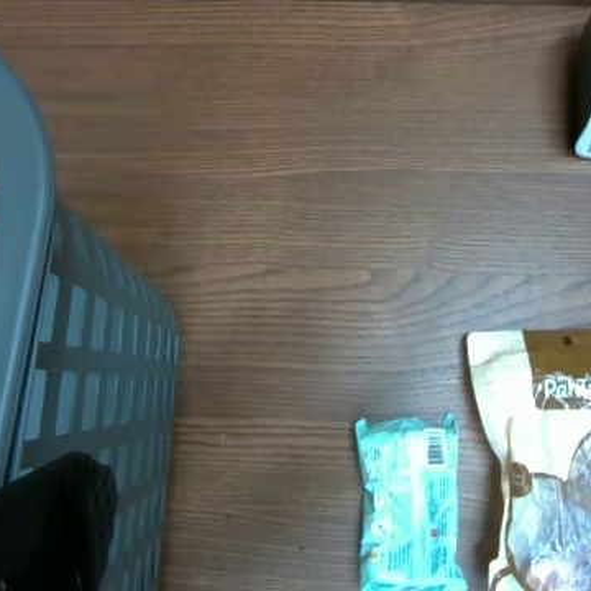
[request] Say the move that gets the fingers lined up with the grey slatted basket located at (x=5, y=335).
A) left by 3 inches, up by 0 inches
B) right by 3 inches, up by 0 inches
[reply] A
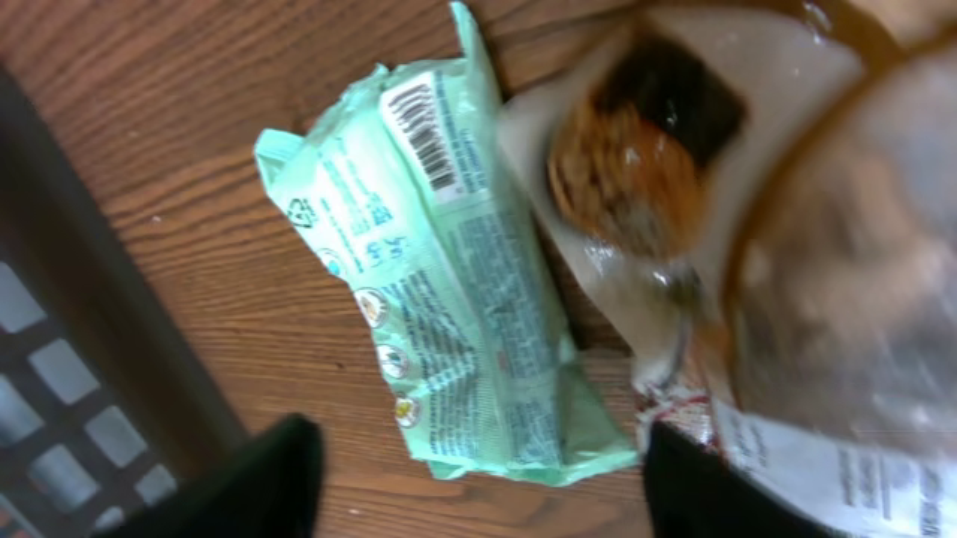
[request] Say the move that gets the fingers lined up with the barcode located at (x=413, y=111).
A) left by 1 inch, up by 2 inches
B) left by 1 inch, down by 2 inches
[reply] A
